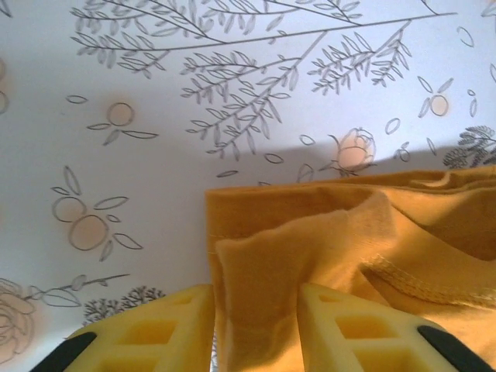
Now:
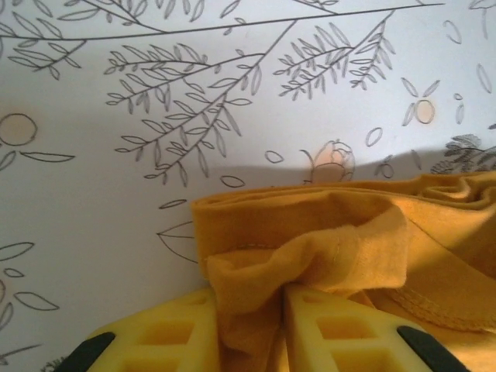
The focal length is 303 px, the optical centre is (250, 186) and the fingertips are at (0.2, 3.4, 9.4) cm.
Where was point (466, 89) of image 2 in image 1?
[479, 86]
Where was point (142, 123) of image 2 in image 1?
[207, 111]
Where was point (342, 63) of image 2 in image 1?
[364, 65]
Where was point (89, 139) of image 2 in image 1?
[168, 122]
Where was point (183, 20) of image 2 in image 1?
[238, 33]
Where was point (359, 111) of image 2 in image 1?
[379, 104]
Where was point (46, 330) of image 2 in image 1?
[132, 264]
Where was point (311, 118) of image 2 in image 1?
[338, 110]
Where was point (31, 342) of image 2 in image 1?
[122, 272]
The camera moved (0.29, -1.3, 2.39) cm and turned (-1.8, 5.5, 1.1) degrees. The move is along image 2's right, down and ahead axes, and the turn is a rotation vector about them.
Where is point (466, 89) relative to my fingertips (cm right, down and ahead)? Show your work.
Same point in image 1: (479, 86)
Lens distortion: small
Corrected for the turn = (479, 86) rotated by (1.8, -5.5, -1.1) degrees = (436, 78)
Parallax in x = 436 - 466 = -30 px
Pixels from centre = 436 - 250 = 186 px
Depth = (focal length × move right - pixels from centre × move ahead) / parallax = (303 × 0.29 - 186 × 2.39) / (-30) = (87.87 - 444.54) / (-30) = -356.67 / (-30) = 11.9 cm
Right of the camera = (x - centre x) × depth / focal length = (466 - 250) × 11.9 / 303 = 8.5 cm
Down from the camera = (y - centre y) × depth / focal length = (89 - 186) × 11.9 / 303 = -3.8 cm
From the fingertips = (right, down, depth) - fingertips = (8.5, -3.8, 11.9) - (0.2, 3.4, 9.4) = (8.3, -7.2, 2.5) cm
If I closed now, would that point be between the fingertips? no
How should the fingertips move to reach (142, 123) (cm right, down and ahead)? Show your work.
Same point in image 1: (207, 111)
Lens distortion: small
Corrected for the turn = (207, 111) rotated by (1.8, -5.5, -1.1) degrees = (175, 100)
Parallax in x = 175 - 142 = 33 px
Pixels from centre = 175 - 250 = -75 px
Depth = (focal length × move right - pixels from centre × move ahead) / parallax = (303 × 0.29 - (-75) × 2.39) / 33 = (87.87 - (-179.25)) / 33 = 267.12 / 33 = 8.1 cm
Right of the camera = (x - centre x) × depth / focal length = (142 - 250) × 8.1 / 303 = -2.9 cm
Down from the camera = (y - centre y) × depth / focal length = (123 - 186) × 8.1 / 303 = -1.7 cm
From the fingertips = (right, down, depth) - fingertips = (-2.9, -1.7, 8.1) - (0.2, 3.4, 9.4) = (-3.1, -5.1, -1.3) cm
If I closed now, would that point be between the fingertips? no
